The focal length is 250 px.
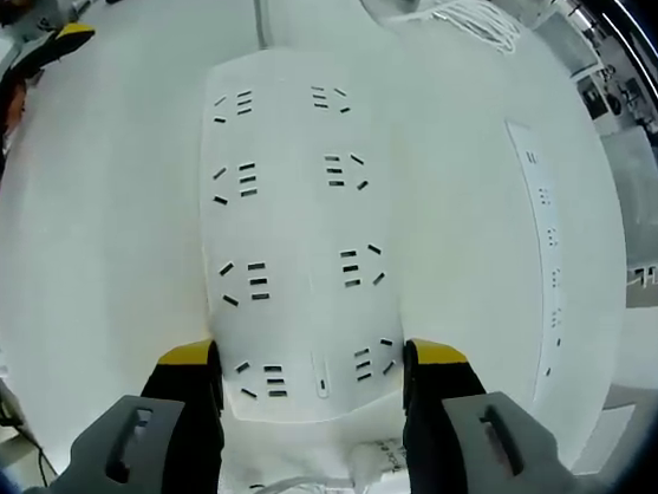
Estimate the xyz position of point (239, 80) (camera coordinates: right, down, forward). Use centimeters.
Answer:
(-4.9, -9.4, 11.2)

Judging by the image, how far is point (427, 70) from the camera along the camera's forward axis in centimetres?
17.4

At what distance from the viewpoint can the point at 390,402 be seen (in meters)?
0.135

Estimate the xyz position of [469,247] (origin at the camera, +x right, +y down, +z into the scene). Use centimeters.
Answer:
(9.9, 0.1, 15.7)

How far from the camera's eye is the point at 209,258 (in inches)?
4.10

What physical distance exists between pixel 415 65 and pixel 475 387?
237mm

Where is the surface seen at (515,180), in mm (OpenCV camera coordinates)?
(173, -59, 177)

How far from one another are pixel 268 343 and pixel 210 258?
0.046 metres

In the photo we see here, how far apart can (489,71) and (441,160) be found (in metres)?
0.191

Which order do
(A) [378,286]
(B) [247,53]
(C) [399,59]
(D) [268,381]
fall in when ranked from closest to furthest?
(D) [268,381] < (A) [378,286] < (B) [247,53] < (C) [399,59]

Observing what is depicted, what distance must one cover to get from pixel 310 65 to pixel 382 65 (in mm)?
82

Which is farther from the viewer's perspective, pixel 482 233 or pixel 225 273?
pixel 482 233

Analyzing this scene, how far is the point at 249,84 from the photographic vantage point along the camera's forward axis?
11.1cm

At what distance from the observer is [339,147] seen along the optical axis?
11.6cm

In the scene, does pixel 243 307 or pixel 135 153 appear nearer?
pixel 243 307

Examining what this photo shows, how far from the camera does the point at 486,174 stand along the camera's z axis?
169mm

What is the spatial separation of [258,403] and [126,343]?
9.5 cm

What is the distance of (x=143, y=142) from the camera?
4.89 inches

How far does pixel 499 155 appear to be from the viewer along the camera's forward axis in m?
0.176

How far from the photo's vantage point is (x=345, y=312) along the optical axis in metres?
0.107

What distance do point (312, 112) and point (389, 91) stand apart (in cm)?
8.8

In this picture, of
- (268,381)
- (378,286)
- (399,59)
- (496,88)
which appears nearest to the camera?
(268,381)

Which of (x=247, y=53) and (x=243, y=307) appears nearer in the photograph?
(x=243, y=307)
